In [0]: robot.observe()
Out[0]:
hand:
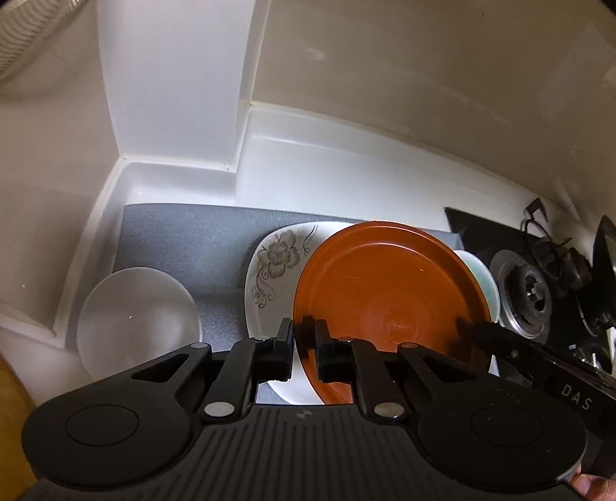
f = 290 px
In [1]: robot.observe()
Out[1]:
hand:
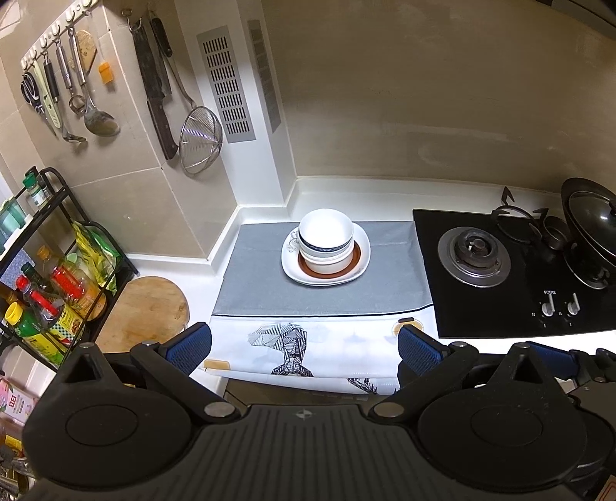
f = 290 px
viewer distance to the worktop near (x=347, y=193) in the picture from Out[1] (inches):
35
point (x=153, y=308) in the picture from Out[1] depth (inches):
27
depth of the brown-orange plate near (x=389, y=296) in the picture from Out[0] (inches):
7
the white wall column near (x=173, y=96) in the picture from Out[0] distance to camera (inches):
9
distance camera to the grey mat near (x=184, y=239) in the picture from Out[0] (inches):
12
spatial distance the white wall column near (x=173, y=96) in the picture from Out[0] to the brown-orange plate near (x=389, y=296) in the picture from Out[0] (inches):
11
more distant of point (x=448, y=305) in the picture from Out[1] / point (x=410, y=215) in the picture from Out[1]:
point (x=410, y=215) in the picture from Out[1]
